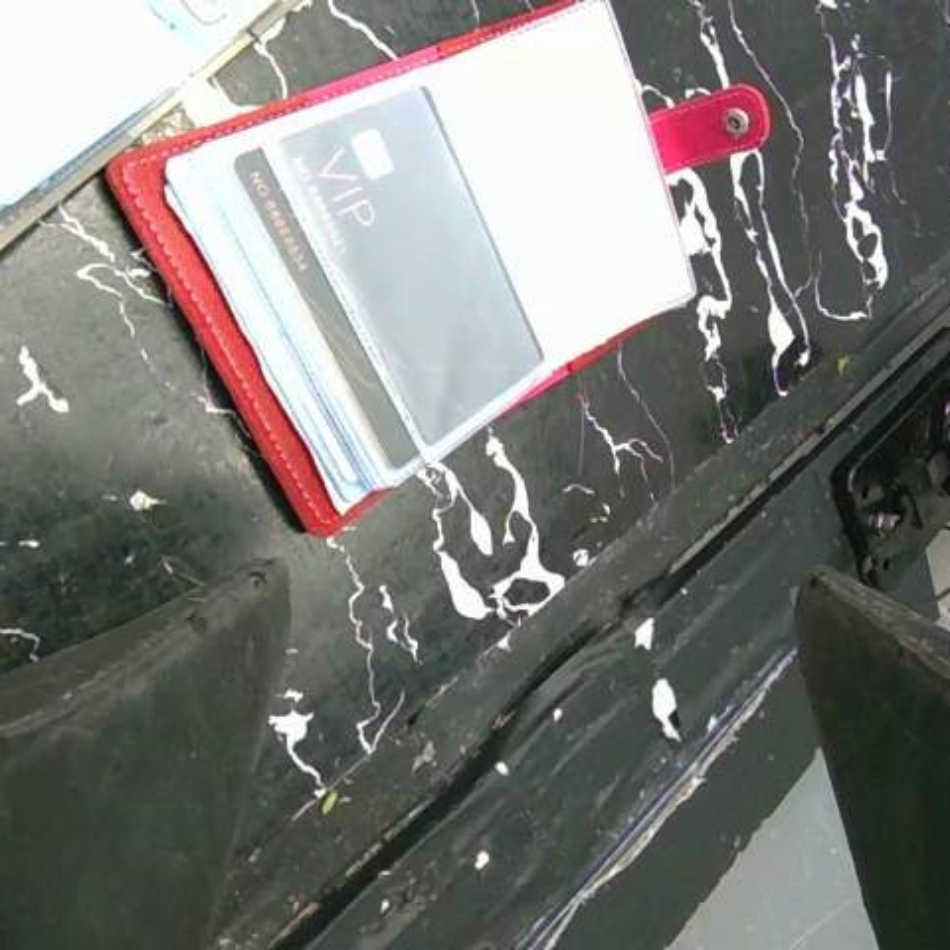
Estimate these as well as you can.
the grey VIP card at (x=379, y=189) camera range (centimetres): 22
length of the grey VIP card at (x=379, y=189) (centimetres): 8
